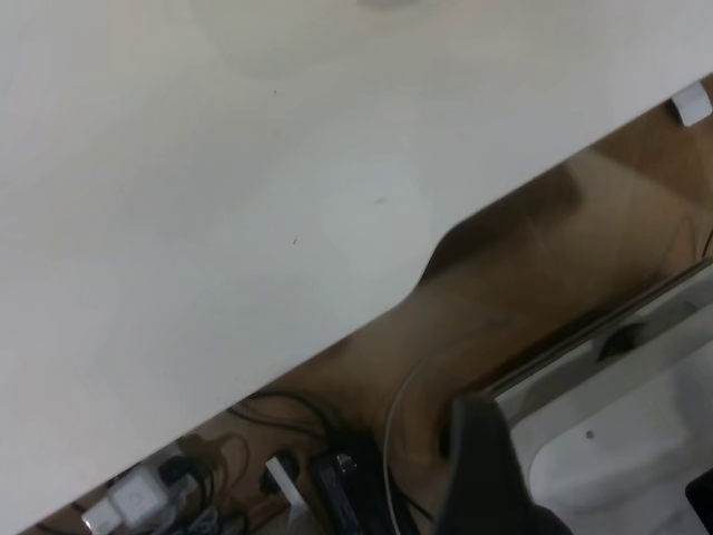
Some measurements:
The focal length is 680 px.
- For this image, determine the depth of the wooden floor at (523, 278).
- Its depth is about 131.5 centimetres.
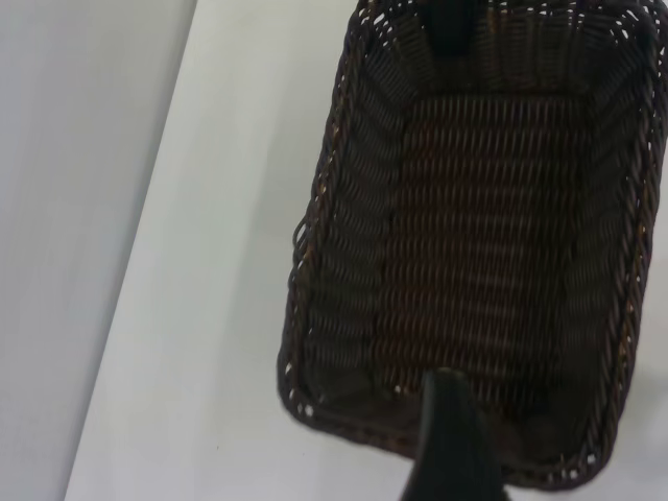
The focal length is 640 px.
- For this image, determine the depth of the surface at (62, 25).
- Its depth is about 57.0 centimetres.
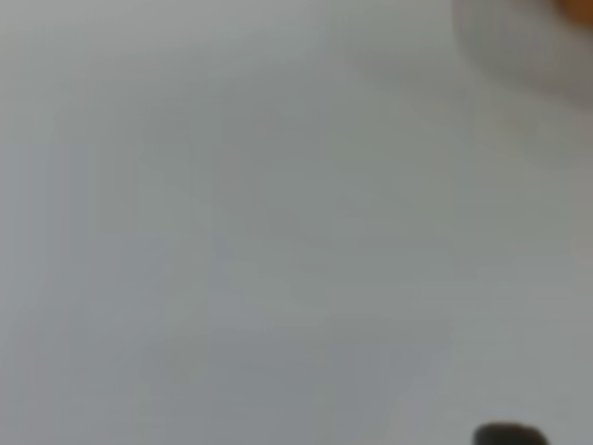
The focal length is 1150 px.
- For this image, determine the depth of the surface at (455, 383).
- Its depth is about 45.5 centimetres.
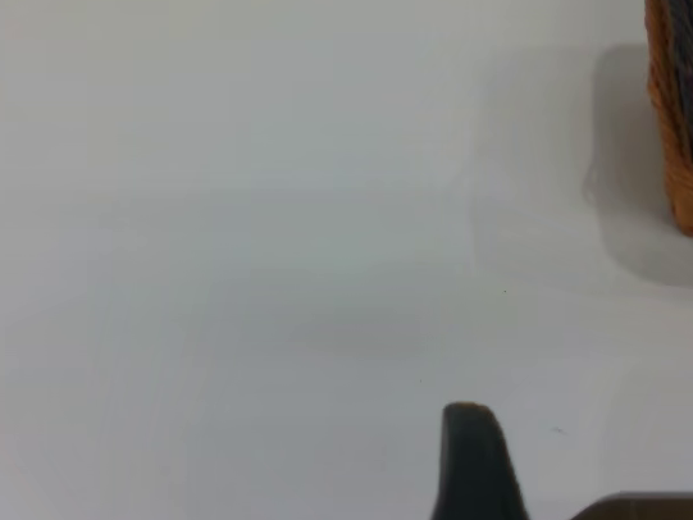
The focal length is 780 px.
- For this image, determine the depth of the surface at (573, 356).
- Its depth is about 49.5 centimetres.
